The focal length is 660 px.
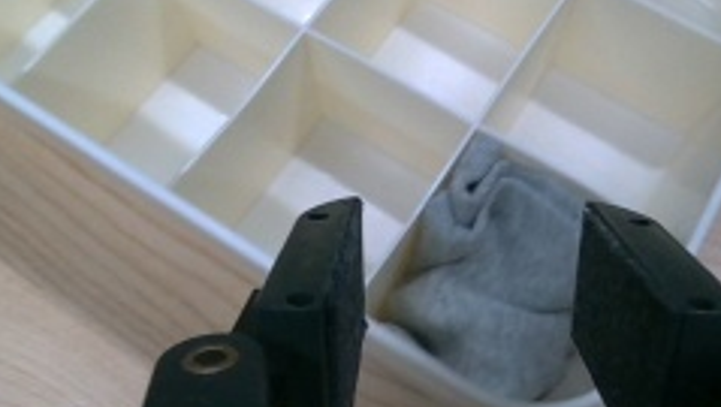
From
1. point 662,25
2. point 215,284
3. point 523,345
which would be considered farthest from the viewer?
point 215,284

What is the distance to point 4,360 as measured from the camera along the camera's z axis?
0.694 ft

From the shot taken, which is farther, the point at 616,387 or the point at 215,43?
the point at 215,43

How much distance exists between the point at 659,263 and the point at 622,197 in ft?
0.485

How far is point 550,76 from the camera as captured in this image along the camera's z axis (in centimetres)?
23.6

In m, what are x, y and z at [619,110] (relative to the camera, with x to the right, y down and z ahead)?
(0.093, -0.034, 0.230)

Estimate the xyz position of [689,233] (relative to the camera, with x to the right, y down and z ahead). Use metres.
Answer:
(0.071, 0.006, 0.135)

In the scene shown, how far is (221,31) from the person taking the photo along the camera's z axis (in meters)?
0.231

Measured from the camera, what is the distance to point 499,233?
180 millimetres

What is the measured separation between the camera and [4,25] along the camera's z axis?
0.249 meters

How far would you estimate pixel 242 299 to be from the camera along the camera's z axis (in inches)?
8.38

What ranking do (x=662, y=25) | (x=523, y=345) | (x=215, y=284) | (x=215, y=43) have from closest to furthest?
1. (x=523, y=345)
2. (x=662, y=25)
3. (x=215, y=284)
4. (x=215, y=43)

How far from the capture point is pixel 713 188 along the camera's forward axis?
0.138 metres

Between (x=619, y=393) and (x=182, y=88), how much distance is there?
0.200 metres

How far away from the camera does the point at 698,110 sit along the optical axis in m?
0.210

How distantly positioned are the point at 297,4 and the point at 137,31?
0.201 ft

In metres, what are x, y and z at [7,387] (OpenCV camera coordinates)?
(-0.108, 0.057, 0.208)

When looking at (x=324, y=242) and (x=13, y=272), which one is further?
(x=13, y=272)

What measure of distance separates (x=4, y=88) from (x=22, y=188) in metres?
0.087

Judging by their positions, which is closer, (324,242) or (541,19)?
(324,242)

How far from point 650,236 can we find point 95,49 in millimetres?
183

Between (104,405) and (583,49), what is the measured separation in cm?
19.3

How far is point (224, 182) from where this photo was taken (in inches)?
7.85
